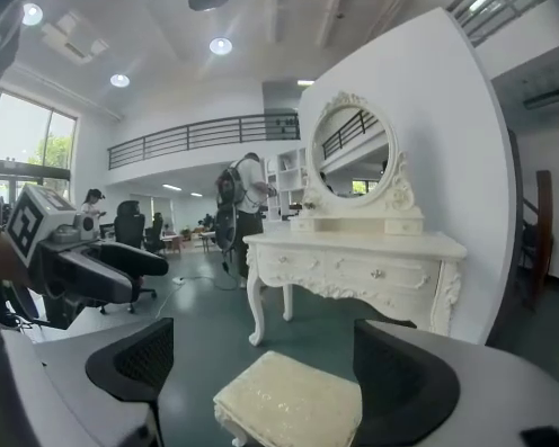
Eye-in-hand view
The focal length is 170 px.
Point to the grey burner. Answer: not in the image
Compared with the spot at (410, 292), is the spot at (125, 252) farther from the camera? Write 1 for yes and 0 for no. Answer: 0
